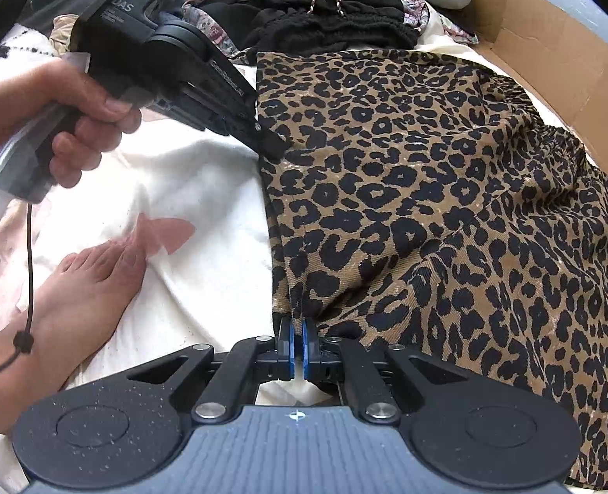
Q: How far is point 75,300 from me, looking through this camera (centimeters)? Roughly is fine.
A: It's roughly 17 centimeters from the lens.
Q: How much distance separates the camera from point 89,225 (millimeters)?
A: Roughly 216 millimeters from the viewpoint.
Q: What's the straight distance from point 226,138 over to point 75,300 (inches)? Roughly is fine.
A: Estimated: 8 inches.
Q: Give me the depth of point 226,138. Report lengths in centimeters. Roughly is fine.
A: Approximately 25 centimeters.
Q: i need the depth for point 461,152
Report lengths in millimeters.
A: I'd say 231 millimeters.
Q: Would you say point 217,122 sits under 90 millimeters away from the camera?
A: Nope.
